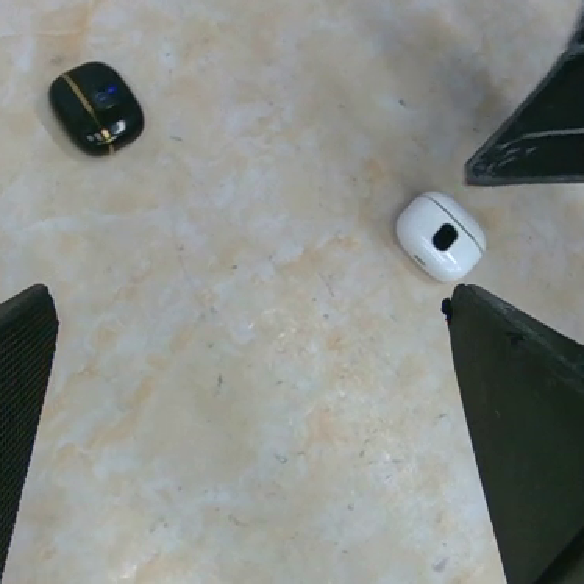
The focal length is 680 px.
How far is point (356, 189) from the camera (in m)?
0.424
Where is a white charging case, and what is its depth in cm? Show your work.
Position in the image: (442, 238)
Endpoints: (410, 205), (472, 267)
Size in pixels = sqrt((472 - 410)**2 + (267 - 205)**2) = 88 px
Physical size ~ 5.2 cm
Distance = focal length * physical size / size in pixels = 680 * 5.2 / 88 = 40.2 cm
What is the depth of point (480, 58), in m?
0.482
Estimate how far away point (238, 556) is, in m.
0.342
